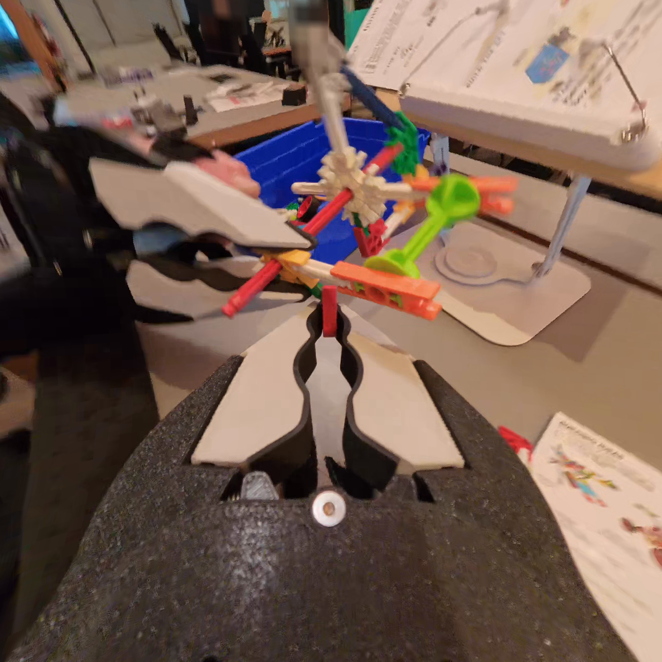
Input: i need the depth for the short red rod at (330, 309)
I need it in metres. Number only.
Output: 0.12
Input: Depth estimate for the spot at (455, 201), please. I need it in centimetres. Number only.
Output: 10
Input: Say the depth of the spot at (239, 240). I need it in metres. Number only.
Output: 0.11
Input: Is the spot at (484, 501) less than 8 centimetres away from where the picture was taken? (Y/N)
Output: Y
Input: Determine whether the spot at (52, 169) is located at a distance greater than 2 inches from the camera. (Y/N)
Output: Y
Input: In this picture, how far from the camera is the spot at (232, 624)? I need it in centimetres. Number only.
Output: 4
